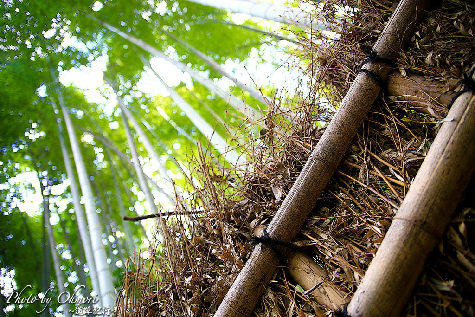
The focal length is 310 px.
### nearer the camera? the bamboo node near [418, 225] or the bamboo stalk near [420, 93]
the bamboo node

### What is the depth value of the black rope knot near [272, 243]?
about 49.5 centimeters

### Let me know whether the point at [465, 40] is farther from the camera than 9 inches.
yes

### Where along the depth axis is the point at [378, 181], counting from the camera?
about 49.6 centimeters

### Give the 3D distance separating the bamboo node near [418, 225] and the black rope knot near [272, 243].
about 21.0 centimeters

